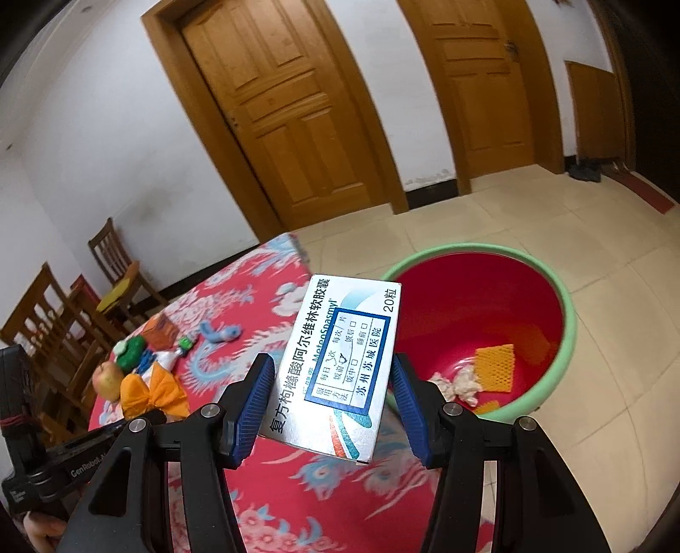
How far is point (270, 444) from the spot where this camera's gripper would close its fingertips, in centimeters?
13.2

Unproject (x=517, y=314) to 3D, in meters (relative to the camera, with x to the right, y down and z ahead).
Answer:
(0.269, 0.034, 0.318)

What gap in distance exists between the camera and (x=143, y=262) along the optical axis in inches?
68.41

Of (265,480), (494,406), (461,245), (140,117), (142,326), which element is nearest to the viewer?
(265,480)

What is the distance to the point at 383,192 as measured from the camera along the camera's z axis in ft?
5.478

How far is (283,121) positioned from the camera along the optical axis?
139.2 cm

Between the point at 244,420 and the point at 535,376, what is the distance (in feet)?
1.364

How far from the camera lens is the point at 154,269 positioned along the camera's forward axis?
5.887 ft

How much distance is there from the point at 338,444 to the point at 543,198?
1.728m

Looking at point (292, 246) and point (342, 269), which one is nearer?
point (292, 246)

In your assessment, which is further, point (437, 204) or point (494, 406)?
point (437, 204)

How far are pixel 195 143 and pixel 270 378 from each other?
164.4 centimetres

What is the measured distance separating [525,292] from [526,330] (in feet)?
0.242

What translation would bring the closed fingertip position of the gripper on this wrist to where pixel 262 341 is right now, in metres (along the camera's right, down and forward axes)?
(-0.087, 0.023, 0.174)

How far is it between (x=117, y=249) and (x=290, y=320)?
1.997 m

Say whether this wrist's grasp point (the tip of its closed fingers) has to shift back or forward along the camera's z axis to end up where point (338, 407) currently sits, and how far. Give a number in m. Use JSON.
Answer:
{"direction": "back", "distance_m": 0.030}

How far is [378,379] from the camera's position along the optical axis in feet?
0.337

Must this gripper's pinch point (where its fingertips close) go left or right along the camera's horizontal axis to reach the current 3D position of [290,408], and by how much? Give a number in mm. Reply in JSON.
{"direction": "left", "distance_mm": 19}

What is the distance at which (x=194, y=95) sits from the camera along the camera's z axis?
104.6 cm

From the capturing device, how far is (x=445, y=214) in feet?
4.460

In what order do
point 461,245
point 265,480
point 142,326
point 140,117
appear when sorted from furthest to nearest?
point 140,117, point 142,326, point 461,245, point 265,480

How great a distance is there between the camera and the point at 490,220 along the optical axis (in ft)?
3.852

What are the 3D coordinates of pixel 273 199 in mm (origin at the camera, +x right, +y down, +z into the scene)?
(-434, -656, 1773)

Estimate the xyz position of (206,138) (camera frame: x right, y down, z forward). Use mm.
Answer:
(-742, -889, 1215)

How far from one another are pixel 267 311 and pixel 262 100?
5.233 feet

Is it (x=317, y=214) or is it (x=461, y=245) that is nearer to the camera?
(x=461, y=245)

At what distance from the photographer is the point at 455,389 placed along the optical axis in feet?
1.270
